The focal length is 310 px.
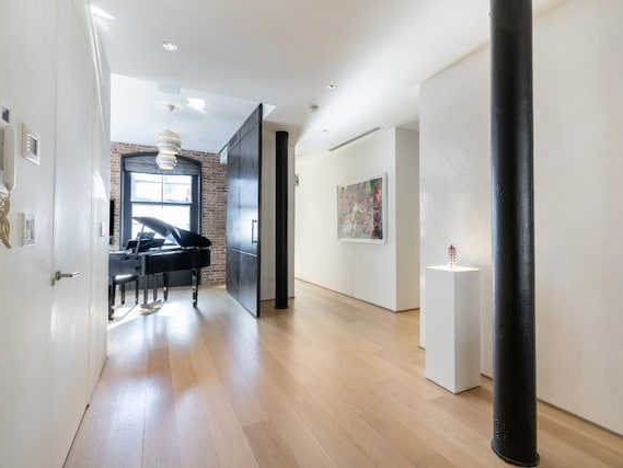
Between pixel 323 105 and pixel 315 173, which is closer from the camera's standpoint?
pixel 323 105

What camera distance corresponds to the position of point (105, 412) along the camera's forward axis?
2.20 m

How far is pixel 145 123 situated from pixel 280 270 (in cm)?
341

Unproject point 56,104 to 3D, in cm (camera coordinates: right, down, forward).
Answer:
(-126, -64, 155)

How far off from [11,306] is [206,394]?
1.69 meters

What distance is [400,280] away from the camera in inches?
188

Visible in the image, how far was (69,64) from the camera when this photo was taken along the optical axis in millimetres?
1759

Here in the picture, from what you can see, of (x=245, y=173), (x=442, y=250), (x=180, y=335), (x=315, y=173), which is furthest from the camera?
(x=315, y=173)

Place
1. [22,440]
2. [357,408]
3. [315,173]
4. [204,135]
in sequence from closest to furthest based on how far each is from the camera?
[22,440], [357,408], [204,135], [315,173]

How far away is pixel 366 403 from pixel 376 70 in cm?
306

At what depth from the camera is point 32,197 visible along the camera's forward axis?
4.14ft

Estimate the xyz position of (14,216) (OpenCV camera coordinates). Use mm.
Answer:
(-1039, -61, 1105)

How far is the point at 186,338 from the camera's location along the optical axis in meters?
3.68

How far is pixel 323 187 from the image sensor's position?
6831mm

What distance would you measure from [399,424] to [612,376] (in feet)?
4.53

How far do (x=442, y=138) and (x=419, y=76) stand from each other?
72 centimetres

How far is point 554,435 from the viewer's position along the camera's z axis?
1875 millimetres

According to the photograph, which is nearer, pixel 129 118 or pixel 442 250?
pixel 442 250

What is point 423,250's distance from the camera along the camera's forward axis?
10.9ft

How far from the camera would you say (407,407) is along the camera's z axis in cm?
221

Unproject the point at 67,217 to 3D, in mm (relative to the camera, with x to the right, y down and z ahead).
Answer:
(-1360, -91, 1749)

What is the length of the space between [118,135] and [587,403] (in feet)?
24.6
